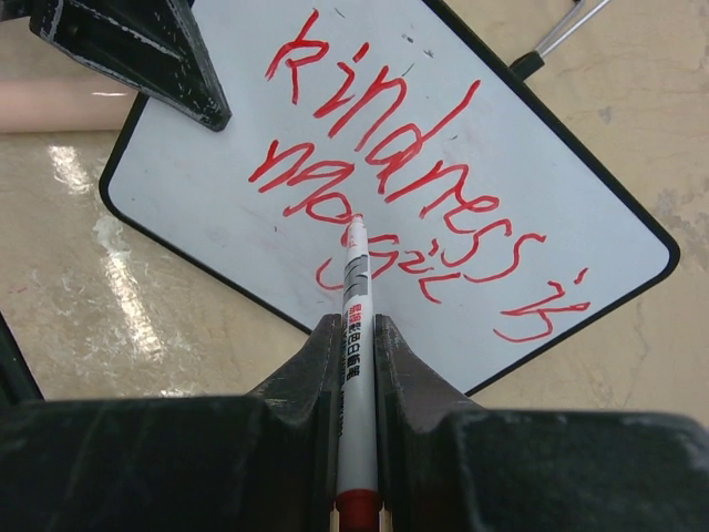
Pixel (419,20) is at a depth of 7.8 inches.
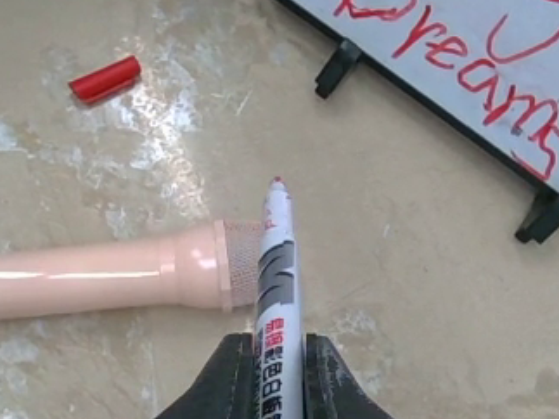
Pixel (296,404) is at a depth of 4.6 inches.
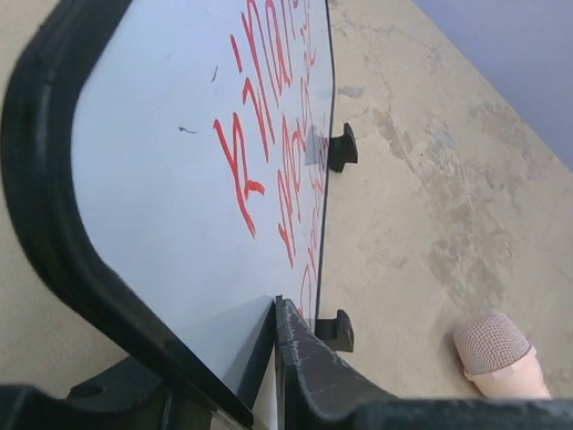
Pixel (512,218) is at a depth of 18.4 inches.
